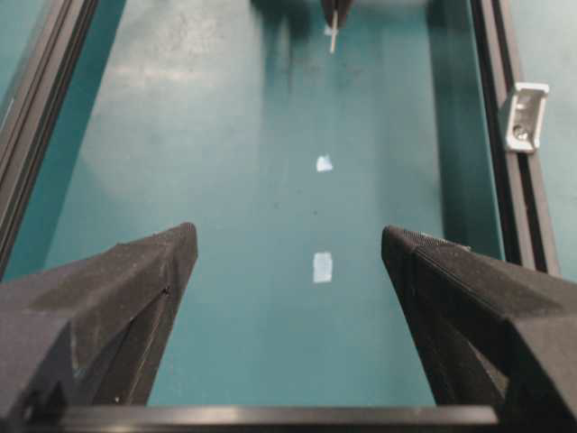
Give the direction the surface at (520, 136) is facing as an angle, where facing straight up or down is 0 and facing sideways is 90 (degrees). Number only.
5
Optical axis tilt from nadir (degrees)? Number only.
29
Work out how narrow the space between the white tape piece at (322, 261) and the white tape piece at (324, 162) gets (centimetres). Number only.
6
